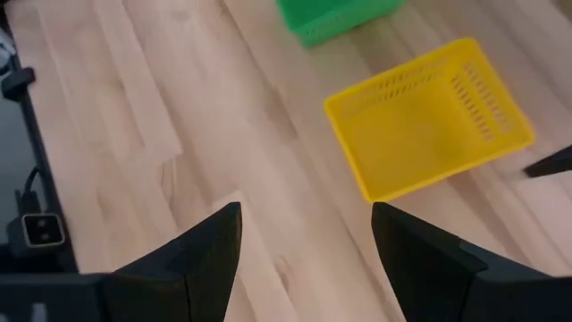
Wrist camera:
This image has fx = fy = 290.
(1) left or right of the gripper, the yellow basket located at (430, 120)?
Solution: Right, as far as I can tell.
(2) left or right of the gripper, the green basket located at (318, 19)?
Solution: Right, as far as I can tell.
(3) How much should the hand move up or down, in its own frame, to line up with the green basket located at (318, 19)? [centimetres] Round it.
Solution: Go 9 cm up.
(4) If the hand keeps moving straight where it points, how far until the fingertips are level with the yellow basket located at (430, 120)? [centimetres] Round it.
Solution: Still 22 cm.
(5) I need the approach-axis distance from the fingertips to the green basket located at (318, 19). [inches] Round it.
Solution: It's 10 in.
